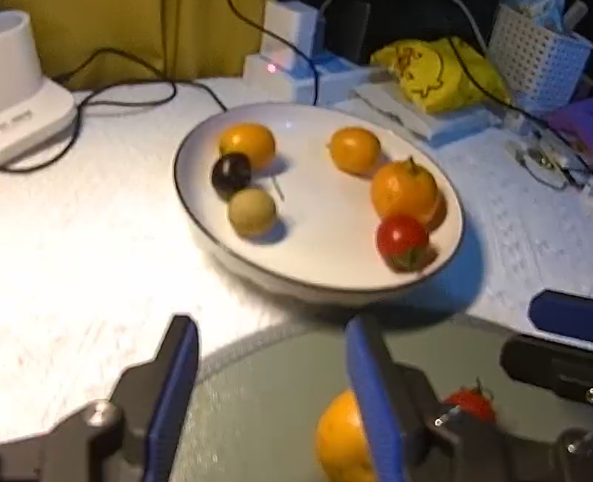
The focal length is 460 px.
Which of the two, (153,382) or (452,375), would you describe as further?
(452,375)

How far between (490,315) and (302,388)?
12.8 centimetres

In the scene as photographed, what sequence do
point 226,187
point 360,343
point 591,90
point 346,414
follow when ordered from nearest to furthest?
point 360,343 < point 346,414 < point 226,187 < point 591,90

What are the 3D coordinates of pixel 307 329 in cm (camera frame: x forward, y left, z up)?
(21.7, -0.6, -4.3)

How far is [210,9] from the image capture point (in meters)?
0.351

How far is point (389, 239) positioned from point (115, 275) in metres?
0.146

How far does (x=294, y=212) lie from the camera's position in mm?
273

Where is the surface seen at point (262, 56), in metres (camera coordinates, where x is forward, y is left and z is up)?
(0.396, 0.030, 0.171)

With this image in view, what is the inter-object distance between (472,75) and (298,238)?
0.854ft

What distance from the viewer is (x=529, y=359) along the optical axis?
14.2cm

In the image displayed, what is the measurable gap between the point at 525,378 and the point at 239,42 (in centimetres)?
36.0

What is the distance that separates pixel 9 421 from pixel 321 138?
0.887 ft

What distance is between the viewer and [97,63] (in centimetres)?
34.8

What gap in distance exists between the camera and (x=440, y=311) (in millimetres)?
243

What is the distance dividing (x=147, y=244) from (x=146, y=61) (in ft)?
0.713

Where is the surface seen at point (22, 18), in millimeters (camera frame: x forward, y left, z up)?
(260, 201, 164)

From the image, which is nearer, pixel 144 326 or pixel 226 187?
pixel 144 326

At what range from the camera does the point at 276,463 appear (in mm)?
166

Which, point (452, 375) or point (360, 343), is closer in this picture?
point (360, 343)

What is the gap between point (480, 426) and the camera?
7.5 cm

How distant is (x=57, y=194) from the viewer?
25.1cm

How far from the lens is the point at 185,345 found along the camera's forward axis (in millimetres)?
103

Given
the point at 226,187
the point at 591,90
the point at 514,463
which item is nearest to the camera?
the point at 514,463
